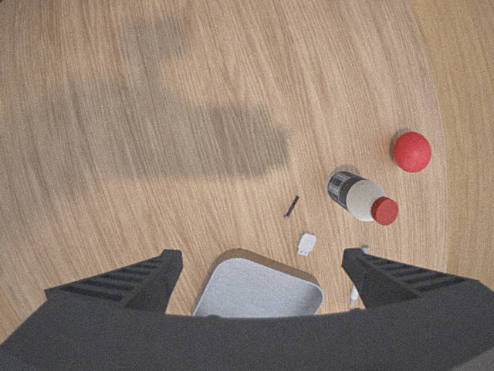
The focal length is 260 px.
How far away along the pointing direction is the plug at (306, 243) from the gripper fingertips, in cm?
About 25.9 cm
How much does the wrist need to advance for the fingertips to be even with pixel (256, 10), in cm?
About 26.6 cm
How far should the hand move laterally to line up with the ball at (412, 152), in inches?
Right by 9.5 in
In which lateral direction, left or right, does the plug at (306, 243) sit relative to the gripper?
Right
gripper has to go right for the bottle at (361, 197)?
Yes
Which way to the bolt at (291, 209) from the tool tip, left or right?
Right
